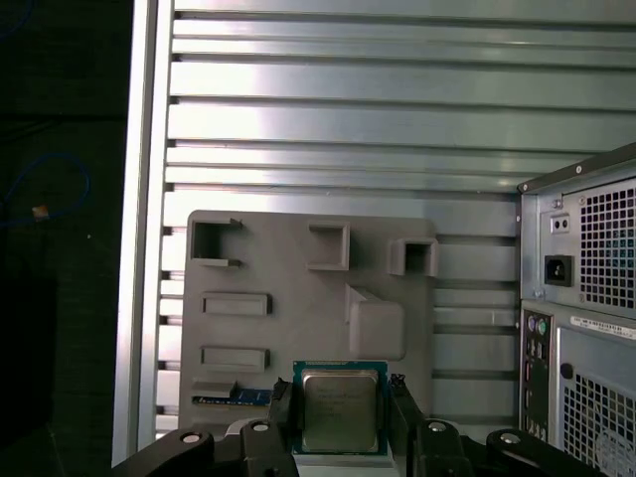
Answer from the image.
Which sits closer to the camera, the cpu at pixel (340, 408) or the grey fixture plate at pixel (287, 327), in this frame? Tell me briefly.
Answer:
Going with the cpu.
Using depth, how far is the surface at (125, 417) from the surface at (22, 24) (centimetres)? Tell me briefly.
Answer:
The distance is about 146.7 cm.
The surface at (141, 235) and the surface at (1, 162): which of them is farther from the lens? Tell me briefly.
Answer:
My answer is the surface at (1, 162).
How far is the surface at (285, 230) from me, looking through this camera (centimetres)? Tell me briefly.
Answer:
Approximately 34.4 cm.
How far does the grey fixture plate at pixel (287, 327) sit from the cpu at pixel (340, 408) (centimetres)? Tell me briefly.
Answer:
Approximately 19.4 cm.
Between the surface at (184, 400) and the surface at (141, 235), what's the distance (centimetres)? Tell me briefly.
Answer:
It's about 15.2 cm.
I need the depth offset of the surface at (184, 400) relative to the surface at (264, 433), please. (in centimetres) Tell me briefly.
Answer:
Estimated 23.4 cm.
